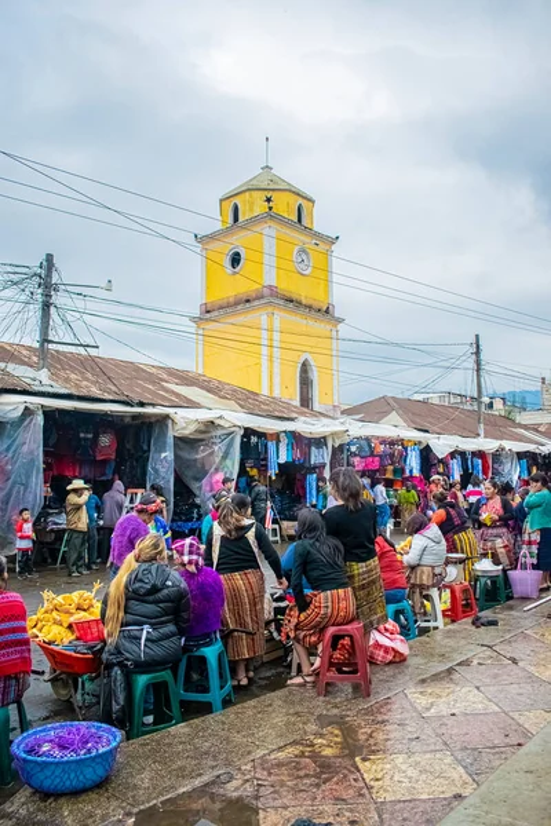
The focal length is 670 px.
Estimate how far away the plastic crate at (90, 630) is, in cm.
479.7
